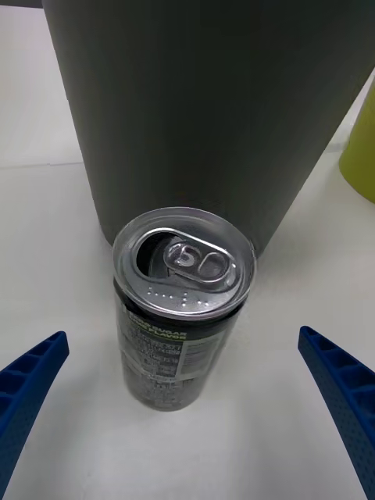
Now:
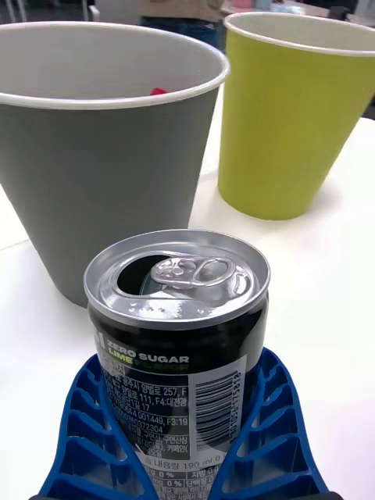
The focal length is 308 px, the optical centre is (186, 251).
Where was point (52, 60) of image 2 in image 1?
out of view
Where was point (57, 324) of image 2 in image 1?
[85, 270]
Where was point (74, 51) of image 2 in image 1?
out of view
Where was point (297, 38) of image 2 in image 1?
out of view
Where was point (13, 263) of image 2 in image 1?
[60, 183]
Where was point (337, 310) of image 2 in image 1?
out of view
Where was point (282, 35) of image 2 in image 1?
out of view
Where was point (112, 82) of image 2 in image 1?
out of view
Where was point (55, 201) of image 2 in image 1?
[115, 38]
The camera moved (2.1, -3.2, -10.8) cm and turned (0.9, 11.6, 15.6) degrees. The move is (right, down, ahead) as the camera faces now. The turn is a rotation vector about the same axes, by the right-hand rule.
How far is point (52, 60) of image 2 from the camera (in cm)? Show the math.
Match in image 1: out of view, so can't triangulate
Depth by eye ≈ 29.1 cm
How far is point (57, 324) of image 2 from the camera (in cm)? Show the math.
Match in image 1: (85, 270)
Lens distortion: small
Without the rotation = (85, 270) rotated by (-0.9, -11.6, -15.6) degrees = (21, 315)
Parallax in x = 21 − 57 = -36 px
Pixels from centre = 21 − 186 = -165 px
Depth = (focal length × move right − pixels from centre × move ahead) ÷ parallax = (308 × 2.1 − (-165) × (-10.8)) ÷ (-36) = (646.8 − 1782) ÷ (-36) = -1135.2 ÷ (-36) = 31.5 cm
